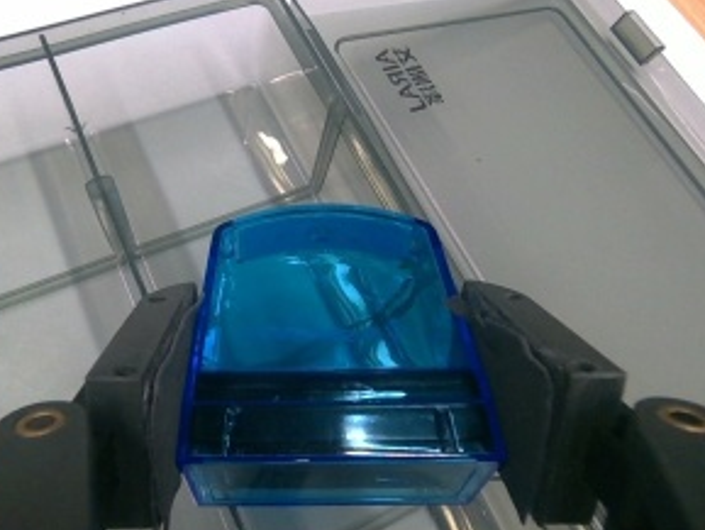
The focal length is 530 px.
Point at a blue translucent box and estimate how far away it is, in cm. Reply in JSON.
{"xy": [337, 409], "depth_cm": 8.2}
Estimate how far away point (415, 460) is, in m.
0.079
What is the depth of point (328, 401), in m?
0.083
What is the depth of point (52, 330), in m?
0.148
